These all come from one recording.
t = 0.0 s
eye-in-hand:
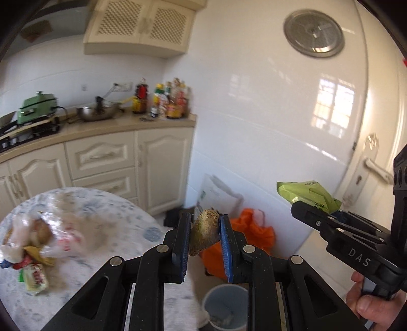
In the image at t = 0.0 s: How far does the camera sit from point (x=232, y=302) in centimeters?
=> Estimated at 64.6 centimetres.
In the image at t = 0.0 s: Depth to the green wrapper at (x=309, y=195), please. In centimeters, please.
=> It's 13.9 centimetres away.
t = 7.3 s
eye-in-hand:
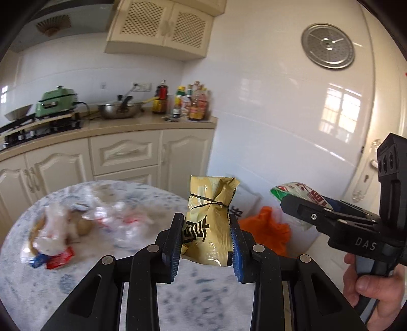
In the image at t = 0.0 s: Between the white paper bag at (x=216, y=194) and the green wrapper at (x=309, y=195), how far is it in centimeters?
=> Straight line: 72.6 centimetres.
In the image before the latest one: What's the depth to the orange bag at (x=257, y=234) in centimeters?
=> 72.1 centimetres, roughly.
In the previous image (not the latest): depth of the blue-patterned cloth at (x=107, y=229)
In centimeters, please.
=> Close to 27.4 centimetres.
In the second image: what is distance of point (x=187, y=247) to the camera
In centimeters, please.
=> The camera is 10.1 centimetres from point (x=187, y=247).
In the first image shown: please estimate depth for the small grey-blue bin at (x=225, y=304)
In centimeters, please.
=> 67.1 centimetres or so.
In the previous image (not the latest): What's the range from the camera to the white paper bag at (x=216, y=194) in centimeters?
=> Roughly 86.1 centimetres.
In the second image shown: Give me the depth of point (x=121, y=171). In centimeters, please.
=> Depth: 78.8 centimetres.
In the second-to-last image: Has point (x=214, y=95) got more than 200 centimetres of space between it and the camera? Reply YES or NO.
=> NO
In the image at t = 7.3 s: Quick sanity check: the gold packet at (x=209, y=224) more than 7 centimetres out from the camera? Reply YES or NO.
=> YES
